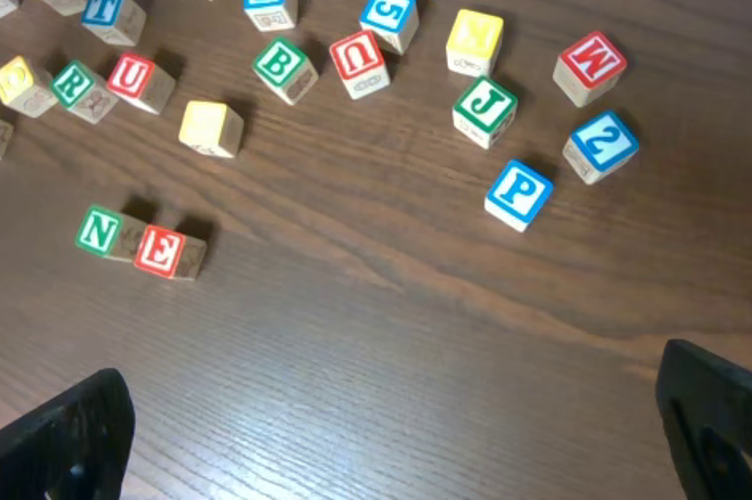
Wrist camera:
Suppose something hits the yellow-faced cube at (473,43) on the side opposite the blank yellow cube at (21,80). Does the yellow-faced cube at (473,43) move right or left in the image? left
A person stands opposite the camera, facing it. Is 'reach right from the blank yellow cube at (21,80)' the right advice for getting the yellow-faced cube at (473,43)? no
